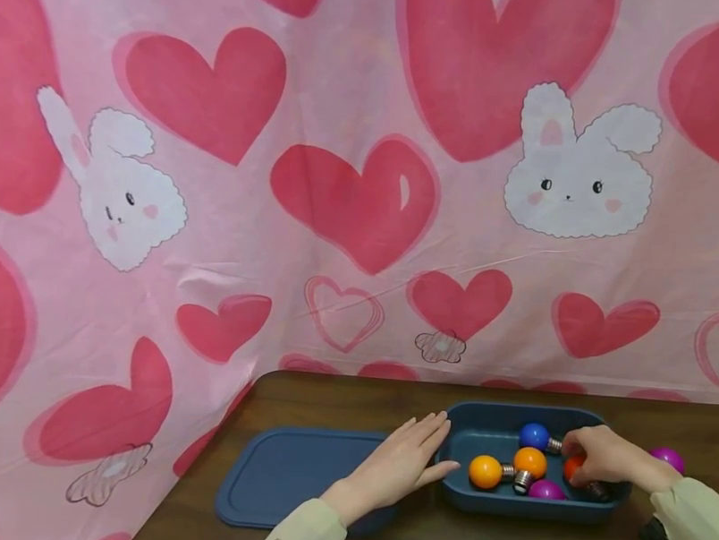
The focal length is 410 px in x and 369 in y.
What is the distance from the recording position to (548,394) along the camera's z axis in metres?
0.676

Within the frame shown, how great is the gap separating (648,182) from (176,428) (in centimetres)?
67.4

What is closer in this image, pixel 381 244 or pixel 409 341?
pixel 381 244

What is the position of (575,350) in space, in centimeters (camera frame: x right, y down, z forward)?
(33.5, 13.9, 59.8)

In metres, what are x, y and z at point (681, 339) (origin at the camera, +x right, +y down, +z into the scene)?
(0.483, 0.115, 0.548)

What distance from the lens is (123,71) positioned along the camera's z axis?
510mm

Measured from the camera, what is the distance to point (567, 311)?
0.571 metres

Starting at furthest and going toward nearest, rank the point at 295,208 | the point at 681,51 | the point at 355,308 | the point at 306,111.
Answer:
the point at 355,308 > the point at 295,208 > the point at 306,111 > the point at 681,51

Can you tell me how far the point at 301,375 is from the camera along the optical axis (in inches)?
33.36

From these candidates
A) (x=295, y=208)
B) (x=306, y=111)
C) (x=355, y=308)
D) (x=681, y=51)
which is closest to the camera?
(x=681, y=51)

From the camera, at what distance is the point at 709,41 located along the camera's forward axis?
1.209ft

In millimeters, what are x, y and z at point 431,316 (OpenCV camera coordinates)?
(116, 83, 657)

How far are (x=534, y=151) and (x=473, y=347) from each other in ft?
1.155

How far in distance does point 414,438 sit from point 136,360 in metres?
0.332

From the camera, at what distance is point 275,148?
53.9 centimetres

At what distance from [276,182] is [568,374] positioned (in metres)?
0.552

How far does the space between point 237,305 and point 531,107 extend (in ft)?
1.681

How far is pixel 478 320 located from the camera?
63.5cm

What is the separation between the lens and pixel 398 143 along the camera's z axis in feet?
1.738

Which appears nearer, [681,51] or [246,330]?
[681,51]

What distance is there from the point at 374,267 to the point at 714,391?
59.9 centimetres

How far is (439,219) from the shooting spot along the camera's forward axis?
1.821 ft

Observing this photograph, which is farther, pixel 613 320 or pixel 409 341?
pixel 409 341
